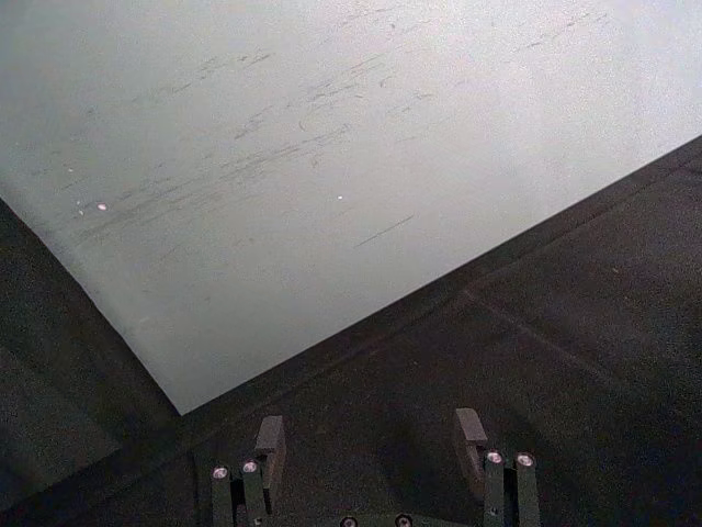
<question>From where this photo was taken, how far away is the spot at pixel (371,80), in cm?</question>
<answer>67.0 centimeters</answer>
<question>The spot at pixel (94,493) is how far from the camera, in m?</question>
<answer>0.362 meters</answer>
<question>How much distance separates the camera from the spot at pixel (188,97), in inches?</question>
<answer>23.4 inches</answer>
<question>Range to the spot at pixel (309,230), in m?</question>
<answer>0.705 meters</answer>
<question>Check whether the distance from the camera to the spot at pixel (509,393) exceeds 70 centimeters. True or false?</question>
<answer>False</answer>
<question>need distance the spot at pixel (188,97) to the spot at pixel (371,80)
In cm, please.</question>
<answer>27.2 centimeters</answer>
